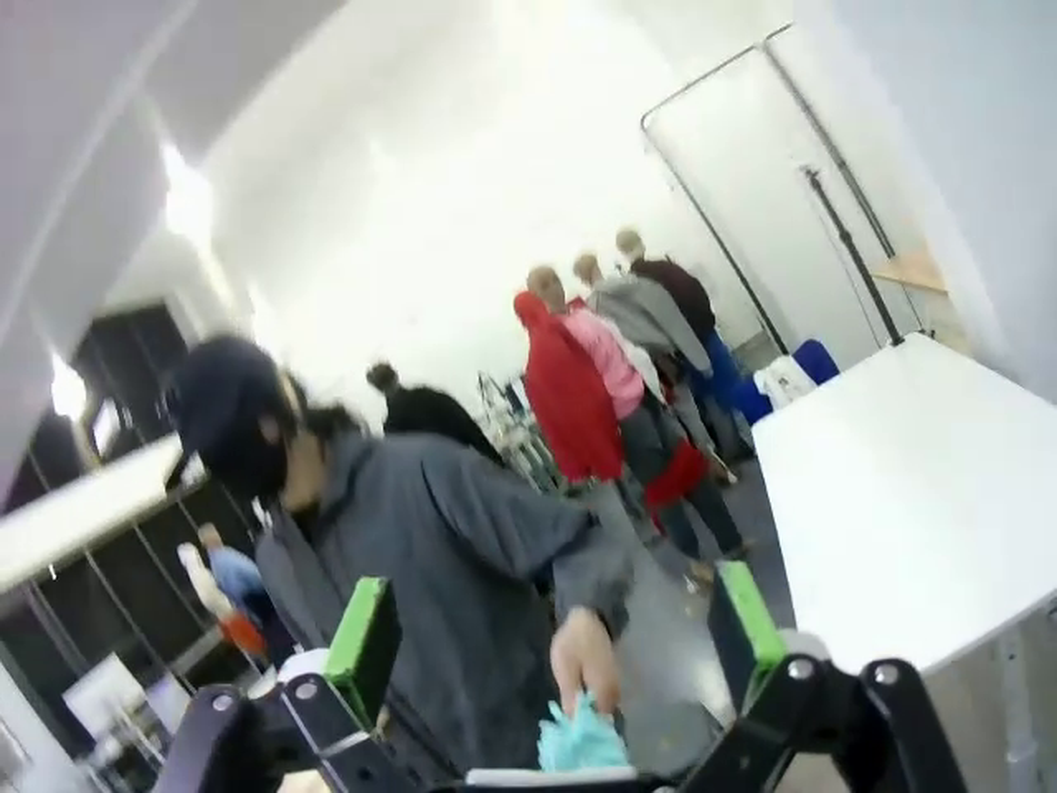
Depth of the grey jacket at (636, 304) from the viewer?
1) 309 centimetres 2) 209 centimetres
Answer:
1
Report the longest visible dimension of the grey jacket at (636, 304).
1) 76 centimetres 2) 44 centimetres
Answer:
1
